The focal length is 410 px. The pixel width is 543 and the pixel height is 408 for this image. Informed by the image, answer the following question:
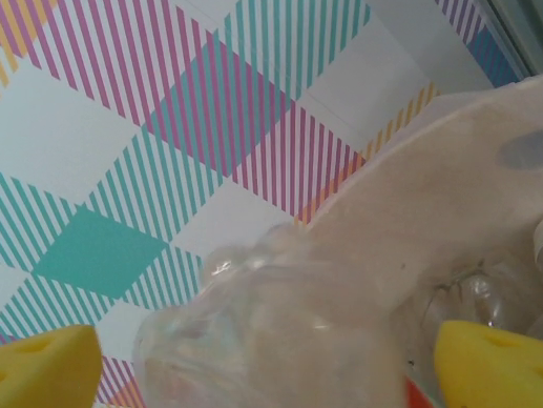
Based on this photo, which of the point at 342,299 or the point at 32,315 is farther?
the point at 32,315

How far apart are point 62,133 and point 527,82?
0.28 meters

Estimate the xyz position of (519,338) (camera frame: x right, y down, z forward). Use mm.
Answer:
(48, 26, 82)

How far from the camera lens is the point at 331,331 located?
22.0 centimetres

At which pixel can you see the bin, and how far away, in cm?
(485,208), 21.8 cm

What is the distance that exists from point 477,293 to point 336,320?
8.7 cm

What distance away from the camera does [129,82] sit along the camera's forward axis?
28.5 cm

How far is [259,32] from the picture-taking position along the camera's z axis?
29.0cm

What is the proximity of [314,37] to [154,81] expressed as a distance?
0.12 meters

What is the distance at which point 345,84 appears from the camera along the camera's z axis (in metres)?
0.34

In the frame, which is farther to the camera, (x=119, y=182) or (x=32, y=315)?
(x=32, y=315)

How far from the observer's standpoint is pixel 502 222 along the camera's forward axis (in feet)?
0.74

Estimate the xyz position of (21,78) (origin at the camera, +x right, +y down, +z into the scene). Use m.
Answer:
(-0.165, -0.083, 0.262)

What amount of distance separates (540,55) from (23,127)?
0.41m

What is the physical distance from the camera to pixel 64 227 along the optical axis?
1.123 ft

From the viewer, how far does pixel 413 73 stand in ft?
1.14

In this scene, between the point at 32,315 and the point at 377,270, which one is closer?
the point at 377,270

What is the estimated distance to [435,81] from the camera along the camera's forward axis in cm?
36.1
